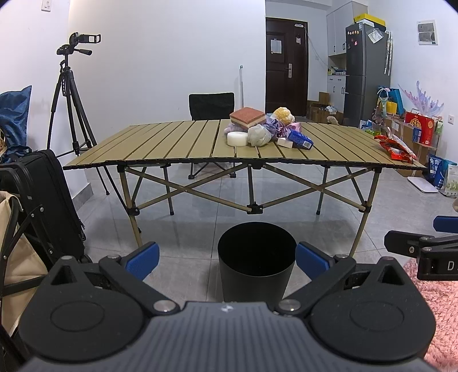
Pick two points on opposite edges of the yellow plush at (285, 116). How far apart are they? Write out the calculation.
True size ≈ 6.9 cm
Opposite edges: (275, 109), (293, 122)
Apparent size = √((293 − 275)² + (122 − 109)²) = 22 px
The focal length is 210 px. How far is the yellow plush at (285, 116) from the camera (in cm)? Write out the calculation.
Distance = focal length × true size ÷ apparent size = 210 × 6.9 ÷ 22 = 65.9 cm
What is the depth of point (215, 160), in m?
0.512
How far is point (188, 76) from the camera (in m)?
1.907
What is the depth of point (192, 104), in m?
1.604
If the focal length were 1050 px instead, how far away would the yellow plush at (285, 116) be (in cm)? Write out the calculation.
Distance = focal length × true size ÷ apparent size = 1050 × 6.9 ÷ 22 = 329.3 cm
